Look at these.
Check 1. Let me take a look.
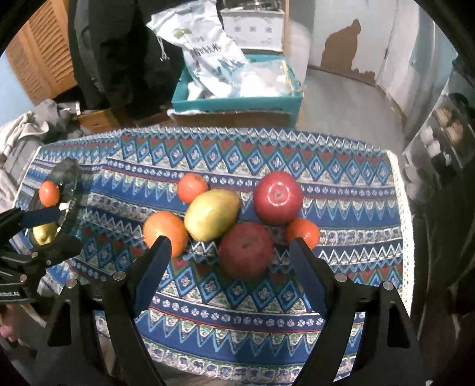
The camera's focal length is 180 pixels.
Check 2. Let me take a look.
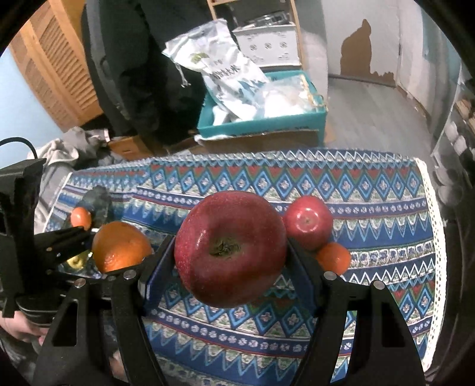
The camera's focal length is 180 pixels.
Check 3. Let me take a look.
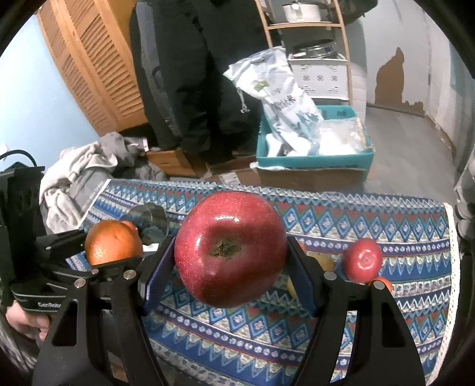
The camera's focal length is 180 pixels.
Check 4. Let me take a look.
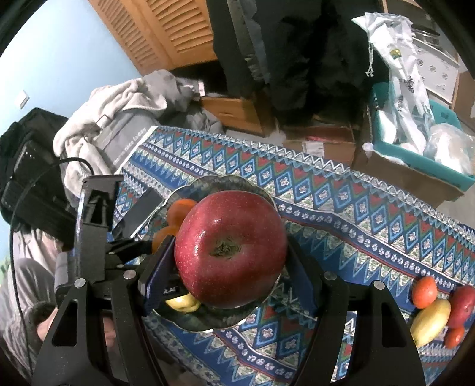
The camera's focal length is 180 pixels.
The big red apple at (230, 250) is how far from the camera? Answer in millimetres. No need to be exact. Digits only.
84
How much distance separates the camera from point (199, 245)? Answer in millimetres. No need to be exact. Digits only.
86
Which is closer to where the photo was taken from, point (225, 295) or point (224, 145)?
point (225, 295)
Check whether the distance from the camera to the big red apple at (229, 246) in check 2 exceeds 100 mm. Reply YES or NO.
NO.
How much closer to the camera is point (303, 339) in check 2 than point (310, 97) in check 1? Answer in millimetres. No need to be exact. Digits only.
795
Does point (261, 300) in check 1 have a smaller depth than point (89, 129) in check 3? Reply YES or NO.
YES.
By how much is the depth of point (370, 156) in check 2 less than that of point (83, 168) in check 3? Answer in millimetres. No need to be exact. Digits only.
337
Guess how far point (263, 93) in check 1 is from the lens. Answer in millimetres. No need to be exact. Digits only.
437
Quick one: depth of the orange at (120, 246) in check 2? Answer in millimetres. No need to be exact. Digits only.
139
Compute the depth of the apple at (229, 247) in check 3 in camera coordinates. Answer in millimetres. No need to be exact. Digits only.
79
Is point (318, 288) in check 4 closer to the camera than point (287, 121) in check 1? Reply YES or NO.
YES.
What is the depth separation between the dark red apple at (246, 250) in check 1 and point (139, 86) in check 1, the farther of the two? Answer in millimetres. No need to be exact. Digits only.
350
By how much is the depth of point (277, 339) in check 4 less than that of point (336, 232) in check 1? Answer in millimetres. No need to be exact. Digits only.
80
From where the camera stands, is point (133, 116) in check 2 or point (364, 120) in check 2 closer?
point (133, 116) in check 2
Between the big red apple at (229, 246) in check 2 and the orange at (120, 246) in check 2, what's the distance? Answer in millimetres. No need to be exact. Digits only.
116
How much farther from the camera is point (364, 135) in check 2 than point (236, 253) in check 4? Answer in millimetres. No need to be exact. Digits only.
656
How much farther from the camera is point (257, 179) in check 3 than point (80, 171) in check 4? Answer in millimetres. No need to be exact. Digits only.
373
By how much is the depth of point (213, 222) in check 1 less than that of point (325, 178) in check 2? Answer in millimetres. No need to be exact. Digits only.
57
